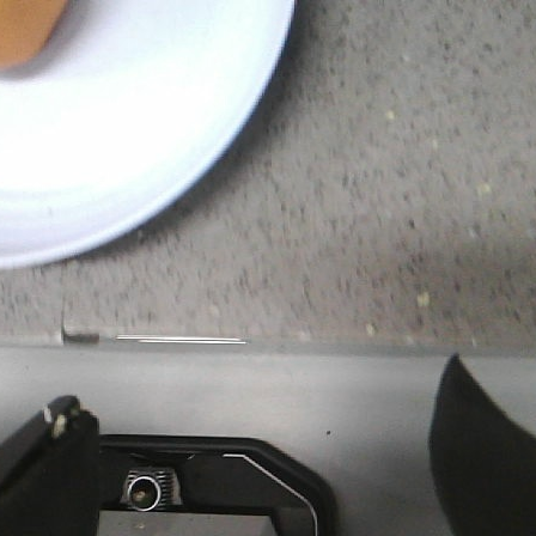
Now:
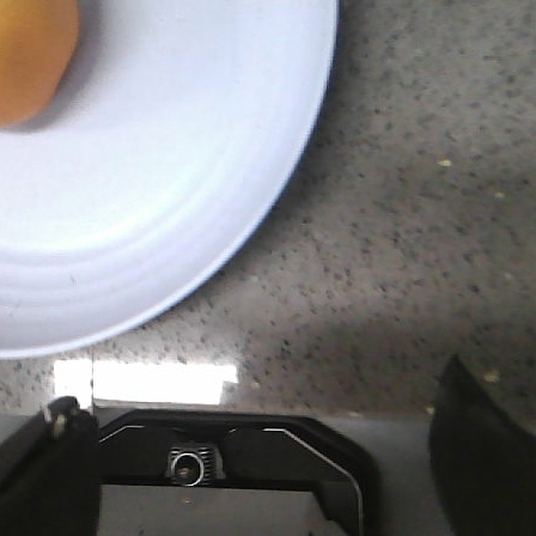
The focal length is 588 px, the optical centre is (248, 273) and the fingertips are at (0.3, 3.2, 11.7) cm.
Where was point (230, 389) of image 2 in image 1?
[192, 315]
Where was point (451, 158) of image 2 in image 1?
[395, 112]
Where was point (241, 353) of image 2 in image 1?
[203, 281]
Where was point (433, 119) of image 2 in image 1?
[381, 79]
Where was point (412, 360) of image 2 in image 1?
[355, 287]
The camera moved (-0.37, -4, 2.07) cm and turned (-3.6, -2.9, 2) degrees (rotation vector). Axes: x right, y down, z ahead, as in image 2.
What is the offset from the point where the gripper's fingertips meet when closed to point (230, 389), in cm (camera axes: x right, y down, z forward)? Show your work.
Same point in image 1: (192, 315)
Lens distortion: small
Corrected for the turn = (192, 315) rotated by (3.6, 2.9, -2) degrees = (223, 279)
Parallax in y = 279 - 389 = -110 px
Pixels from centre = 279 - 273 = 6 px
Depth = (focal length · move down - pixels from centre · move ahead) / parallax = (588 · (-4) - 6 · 2.07) / (-110) = (-2352 - 12.42) / (-110) = -2364.42 / (-110) = 21.5 cm
Right of the camera = (x - centre x) · depth / focal length = (230 - 248) · 21.5 / 588 = -0.7 cm
Down from the camera = (y - centre y) · depth / focal length = (389 - 273) · 21.5 / 588 = 4.2 cm
Offset = (right, down, depth) - fingertips = (-0.7, 4.2, 21.5) - (0.3, 3.2, 11.7) = (-1.0, 1.0, 9.8) cm
Between the fingers? no
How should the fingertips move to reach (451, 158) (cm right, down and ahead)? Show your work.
Same point in image 1: (395, 112)
Lens distortion: small
Corrected for the turn = (395, 112) rotated by (3.6, 2.9, -2) degrees = (424, 63)
Parallax in y = 63 - 158 = -95 px
Pixels from centre = 63 - 273 = -210 px
Depth = (focal length · move down - pixels from centre · move ahead) / parallax = (588 · (-4) - (-210) · 2.07) / (-95) = (-2352 - (-434.7)) / (-95) = -1917.3 / (-95) = 20.2 cm
Right of the camera = (x - centre x) · depth / focal length = (451 - 248) · 20.2 / 588 = 7.0 cm
Down from the camera = (y - centre y) · depth / focal length = (158 - 273) · 20.2 / 588 = -4.0 cm
Offset = (right, down, depth) - fingertips = (7.0, -4.0, 20.2) - (0.3, 3.2, 11.7) = (6.7, -7.2, 8.5) cm
Between the fingers? no
